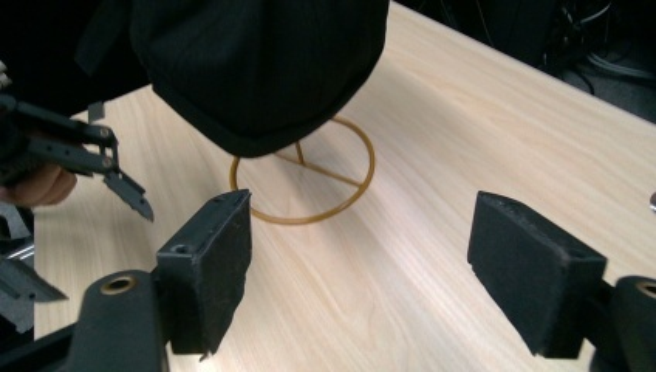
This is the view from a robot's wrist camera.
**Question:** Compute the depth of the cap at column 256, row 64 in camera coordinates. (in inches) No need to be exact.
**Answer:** The camera is 7 inches from the cap at column 256, row 64.

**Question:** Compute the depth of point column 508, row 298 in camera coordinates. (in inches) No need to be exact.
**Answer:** The camera is 3 inches from point column 508, row 298.

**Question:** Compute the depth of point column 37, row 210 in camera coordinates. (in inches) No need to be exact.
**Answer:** The camera is 15 inches from point column 37, row 210.

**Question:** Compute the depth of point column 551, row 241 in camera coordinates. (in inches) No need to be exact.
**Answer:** The camera is 3 inches from point column 551, row 241.

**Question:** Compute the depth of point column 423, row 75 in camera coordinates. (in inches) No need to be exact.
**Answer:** The camera is 18 inches from point column 423, row 75.

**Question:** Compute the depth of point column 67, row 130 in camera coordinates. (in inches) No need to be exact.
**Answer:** The camera is 9 inches from point column 67, row 130.

